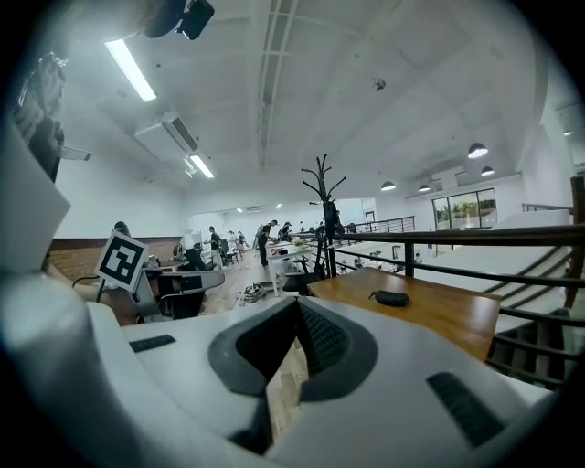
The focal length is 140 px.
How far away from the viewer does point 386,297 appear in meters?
0.57

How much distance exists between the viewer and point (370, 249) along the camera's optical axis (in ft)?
18.48

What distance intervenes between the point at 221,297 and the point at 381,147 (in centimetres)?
622.3

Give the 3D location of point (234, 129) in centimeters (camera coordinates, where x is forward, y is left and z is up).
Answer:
(251.9, 135.9, 220.1)

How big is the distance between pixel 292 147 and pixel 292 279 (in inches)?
146.07

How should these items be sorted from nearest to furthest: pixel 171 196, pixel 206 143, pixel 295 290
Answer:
pixel 295 290, pixel 206 143, pixel 171 196

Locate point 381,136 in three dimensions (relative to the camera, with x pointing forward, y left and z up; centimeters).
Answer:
(330.6, -256.3, 277.2)

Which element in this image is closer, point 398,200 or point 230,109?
point 230,109

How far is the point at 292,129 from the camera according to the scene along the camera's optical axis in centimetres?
302.4

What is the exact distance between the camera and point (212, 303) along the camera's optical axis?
226.7 cm

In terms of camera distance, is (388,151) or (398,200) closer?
(388,151)

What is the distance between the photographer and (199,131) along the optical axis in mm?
2237

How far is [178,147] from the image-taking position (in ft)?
6.07

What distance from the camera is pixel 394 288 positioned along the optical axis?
0.68 m

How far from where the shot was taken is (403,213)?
204.04 inches

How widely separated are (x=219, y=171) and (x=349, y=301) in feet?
16.42

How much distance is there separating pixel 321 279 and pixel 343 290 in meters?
0.90
